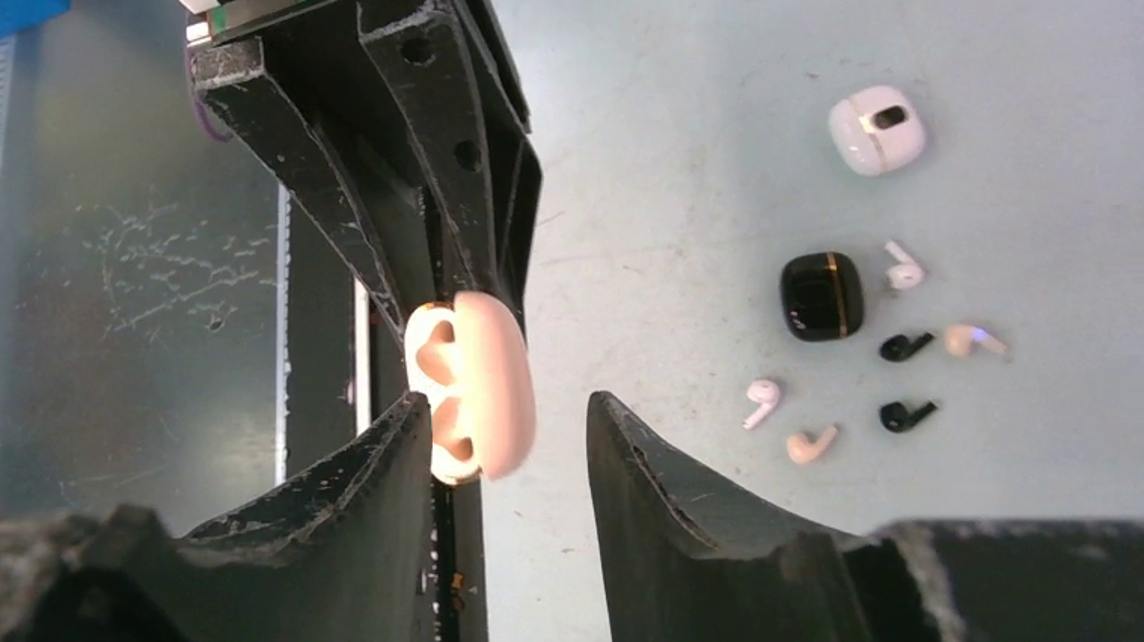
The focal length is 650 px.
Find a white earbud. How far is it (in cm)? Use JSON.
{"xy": [764, 392], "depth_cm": 38.7}
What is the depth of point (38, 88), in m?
0.660
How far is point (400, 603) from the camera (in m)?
0.110
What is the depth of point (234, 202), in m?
0.547
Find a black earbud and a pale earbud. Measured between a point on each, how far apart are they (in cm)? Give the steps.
Black earbud: at (897, 348), depth ≈ 37.2 cm
Pale earbud: at (963, 333), depth ≈ 36.3 cm
Offset in the image plane ≈ 3.4 cm
Depth offset = 37.2 - 36.3 = 0.9 cm
Straight-line distance = √(offset in the image plane² + depth offset²) = √(3.4² + 0.9²) = 3.5 cm
